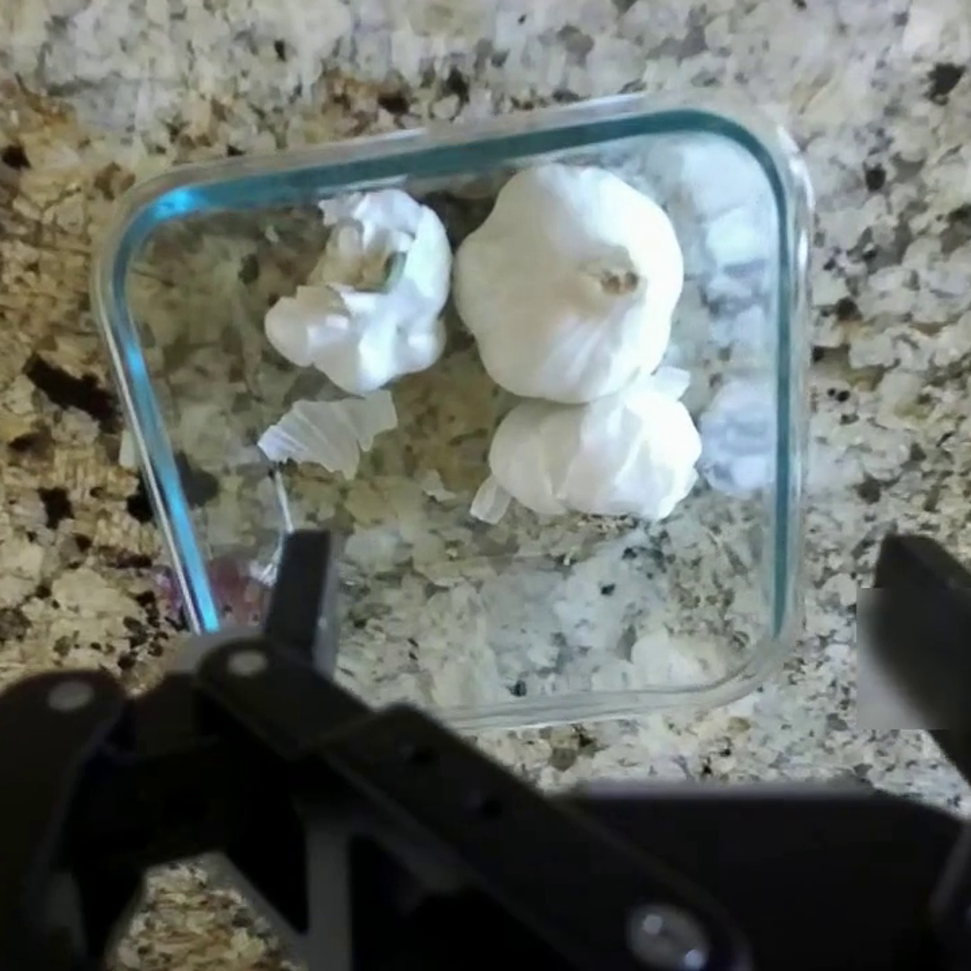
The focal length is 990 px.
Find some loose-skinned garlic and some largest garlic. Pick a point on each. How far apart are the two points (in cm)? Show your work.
Loose-skinned garlic: pixel (370, 296), depth ≈ 24.0 cm
Largest garlic: pixel (572, 286), depth ≈ 24.3 cm
Offset in the image plane ≈ 5.0 cm
Depth offset = 24.3 − 24.0 = 0.3 cm
Distance = √(offset in the image plane² + depth offset²) = √(5.0² + 0.3²) = 5.0 cm
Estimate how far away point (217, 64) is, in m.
0.263
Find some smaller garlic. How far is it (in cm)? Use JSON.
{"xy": [599, 452], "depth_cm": 26.5}
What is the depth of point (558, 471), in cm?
27.1
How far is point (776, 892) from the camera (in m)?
0.084
